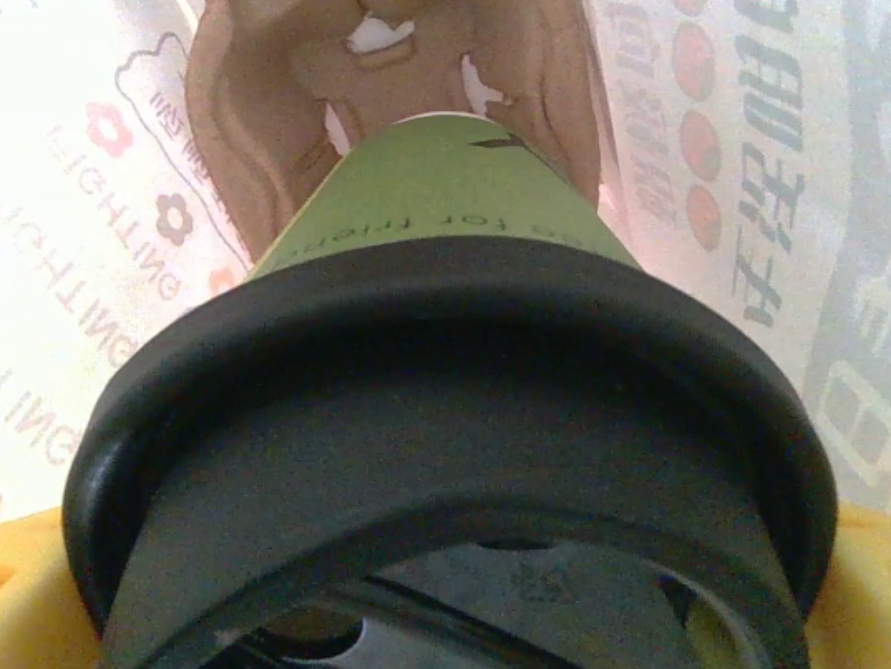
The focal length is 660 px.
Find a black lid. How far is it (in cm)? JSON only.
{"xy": [450, 387], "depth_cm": 5.7}
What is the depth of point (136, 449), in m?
0.064
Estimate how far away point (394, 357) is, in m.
0.060
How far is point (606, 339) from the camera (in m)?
0.061
